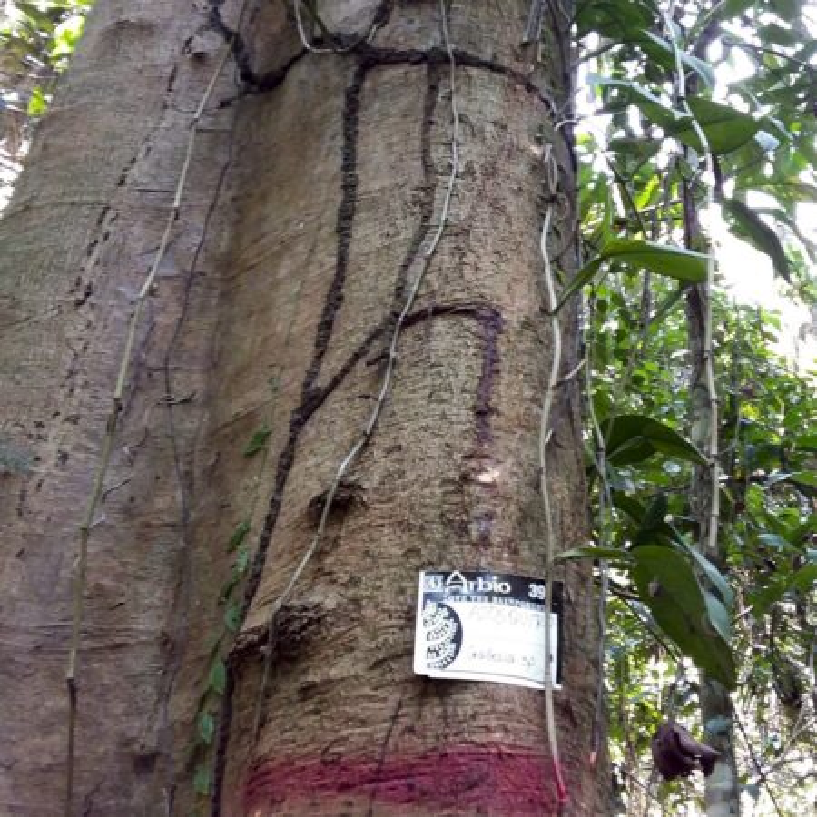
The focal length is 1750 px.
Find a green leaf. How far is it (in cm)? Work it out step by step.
Location: (643, 260)
Edge pixels: (576, 273), (707, 256)
Size in pixels = sqrt((707 - 576)^2 + (273 - 256)^2) = 132 px
Actual size ≈ 11.2 cm
Depth = focal length * actual size / size in pixels = 1750 * 11.2 / 132 = 148.5 cm
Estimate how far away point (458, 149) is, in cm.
169.5
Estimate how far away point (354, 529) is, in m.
1.452
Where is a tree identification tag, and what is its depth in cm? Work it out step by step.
Location: (485, 627)
Edge pixels: (418, 614), (560, 641)
Size in pixels = sqrt((560 - 418)^2 + (641 - 614)^2) = 145 px
Actual size ≈ 11.3 cm
Depth = focal length * actual size / size in pixels = 1750 * 11.3 / 145 = 136.4 cm
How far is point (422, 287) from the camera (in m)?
1.588
